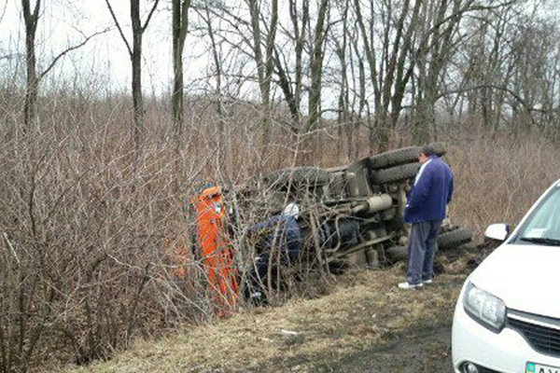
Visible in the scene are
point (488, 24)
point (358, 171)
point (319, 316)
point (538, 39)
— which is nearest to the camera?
point (319, 316)

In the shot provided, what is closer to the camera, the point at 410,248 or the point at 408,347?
the point at 408,347

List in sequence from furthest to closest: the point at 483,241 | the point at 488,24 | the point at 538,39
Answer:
the point at 538,39 > the point at 488,24 > the point at 483,241

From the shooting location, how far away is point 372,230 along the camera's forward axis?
27.9 ft

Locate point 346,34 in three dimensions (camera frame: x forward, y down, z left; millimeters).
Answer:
(22469, -5987, -2618)

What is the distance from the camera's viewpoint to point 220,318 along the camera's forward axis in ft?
20.6

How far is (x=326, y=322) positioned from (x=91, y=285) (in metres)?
2.25

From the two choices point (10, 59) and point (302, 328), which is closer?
point (302, 328)

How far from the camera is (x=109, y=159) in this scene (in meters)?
5.90

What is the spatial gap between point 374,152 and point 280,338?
964cm

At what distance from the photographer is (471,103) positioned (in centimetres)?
2922

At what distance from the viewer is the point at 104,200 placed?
203 inches

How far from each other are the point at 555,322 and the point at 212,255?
13.0ft

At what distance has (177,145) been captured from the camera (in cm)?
681

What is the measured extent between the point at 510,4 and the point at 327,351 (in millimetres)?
17842

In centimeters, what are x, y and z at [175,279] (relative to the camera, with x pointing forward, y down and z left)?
(612, 99, 112)

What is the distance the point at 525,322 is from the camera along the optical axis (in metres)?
3.19

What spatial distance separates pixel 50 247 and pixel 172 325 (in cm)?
178

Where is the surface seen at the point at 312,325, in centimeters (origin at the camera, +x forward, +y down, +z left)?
(556, 135, -31)

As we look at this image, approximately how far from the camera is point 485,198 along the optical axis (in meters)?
14.2

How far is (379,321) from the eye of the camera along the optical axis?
562 cm

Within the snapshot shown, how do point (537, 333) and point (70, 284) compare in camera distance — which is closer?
point (537, 333)

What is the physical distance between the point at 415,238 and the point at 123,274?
3.46 m
